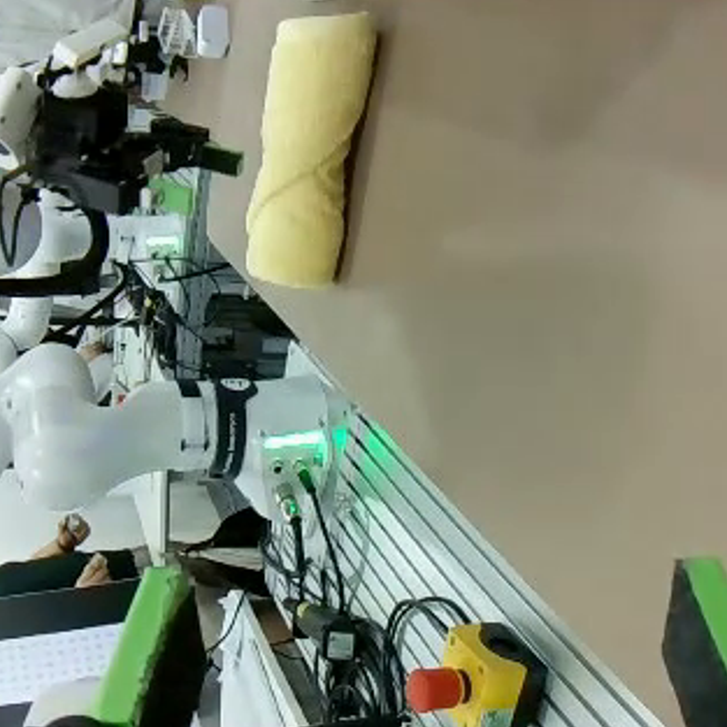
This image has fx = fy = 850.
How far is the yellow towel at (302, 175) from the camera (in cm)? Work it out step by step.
Real span: about 21.3 cm
Endpoints: (284, 285), (329, 17)
Span in pixels = sqrt((329 - 284)^2 + (285 - 17)^2) = 272 px
Distance = focal length * real span / span in pixels = 850 * 21.3 / 272 = 66.6 cm
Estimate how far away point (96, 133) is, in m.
0.64
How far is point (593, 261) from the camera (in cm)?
40.8
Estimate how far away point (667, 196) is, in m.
0.36
